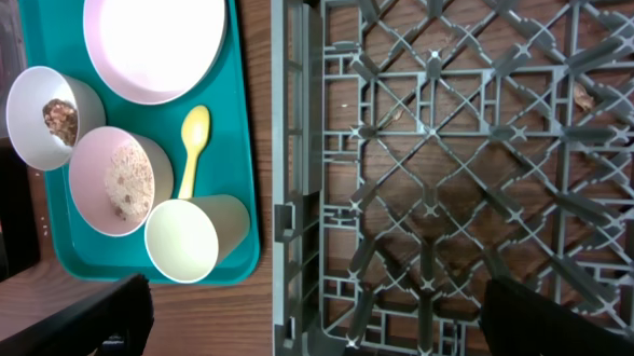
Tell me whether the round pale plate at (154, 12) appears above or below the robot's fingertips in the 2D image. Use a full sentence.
In the 2D image, the round pale plate at (154, 12) is above the robot's fingertips.

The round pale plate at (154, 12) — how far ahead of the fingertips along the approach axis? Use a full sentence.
Ignoring sideways offset, the round pale plate at (154, 12) is ahead of the fingertips along the gripper's axis by 35.6 cm.

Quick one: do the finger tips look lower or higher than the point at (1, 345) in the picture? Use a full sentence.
In the picture, the finger tips appear higher than the point at (1, 345).

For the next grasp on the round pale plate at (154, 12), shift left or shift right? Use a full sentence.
Horizontally, the round pale plate at (154, 12) is offset from the gripper to the left.

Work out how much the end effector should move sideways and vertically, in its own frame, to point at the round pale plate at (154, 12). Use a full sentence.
The in-plane displacement from the gripper axis to the round pale plate at (154, 12) amounts to 18.5 cm left and 6.6 cm up.

